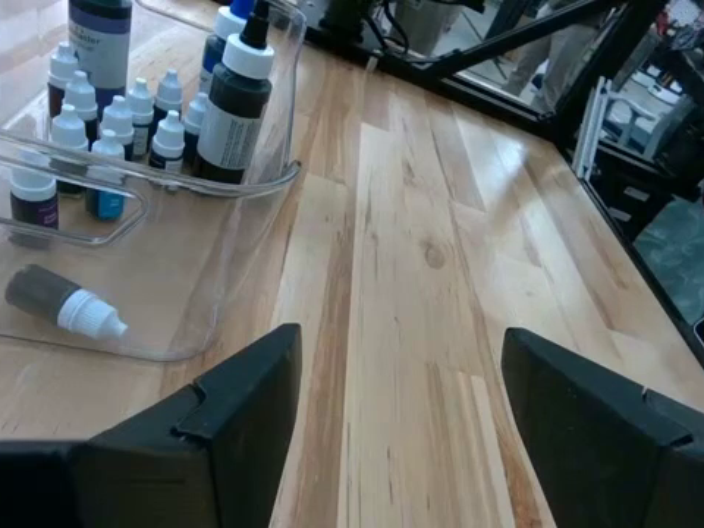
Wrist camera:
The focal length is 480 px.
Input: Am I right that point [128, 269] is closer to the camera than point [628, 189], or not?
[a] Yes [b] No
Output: [a] Yes
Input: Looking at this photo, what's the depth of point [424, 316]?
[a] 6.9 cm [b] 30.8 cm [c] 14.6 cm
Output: [b] 30.8 cm
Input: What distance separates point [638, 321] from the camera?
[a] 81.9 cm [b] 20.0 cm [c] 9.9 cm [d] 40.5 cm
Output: [d] 40.5 cm
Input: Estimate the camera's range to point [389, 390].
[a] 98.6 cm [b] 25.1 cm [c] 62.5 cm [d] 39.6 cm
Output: [b] 25.1 cm
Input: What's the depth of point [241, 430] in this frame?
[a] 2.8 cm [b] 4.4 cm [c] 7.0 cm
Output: [c] 7.0 cm
